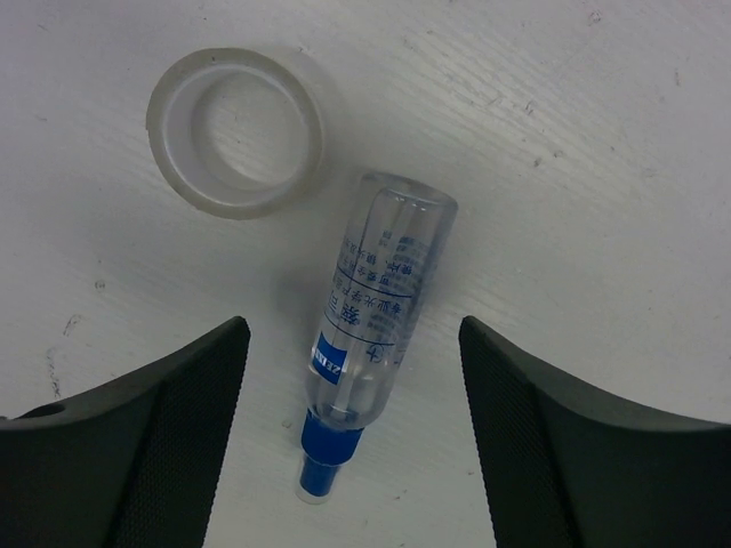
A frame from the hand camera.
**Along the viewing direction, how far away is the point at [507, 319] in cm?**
It's about 17.2 cm away.

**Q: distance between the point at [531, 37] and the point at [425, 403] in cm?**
Just about 13.9 cm.

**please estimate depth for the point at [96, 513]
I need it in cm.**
The point at [96, 513] sits about 6.9 cm away.

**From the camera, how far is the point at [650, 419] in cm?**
It's roughly 6.9 cm from the lens.

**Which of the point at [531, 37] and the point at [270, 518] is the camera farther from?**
The more distant is the point at [270, 518].

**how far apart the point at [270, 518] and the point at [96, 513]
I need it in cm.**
Approximately 16.2 cm.

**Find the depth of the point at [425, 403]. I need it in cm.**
I'd say 18.6 cm.

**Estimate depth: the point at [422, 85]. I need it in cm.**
Estimated at 14.2 cm.

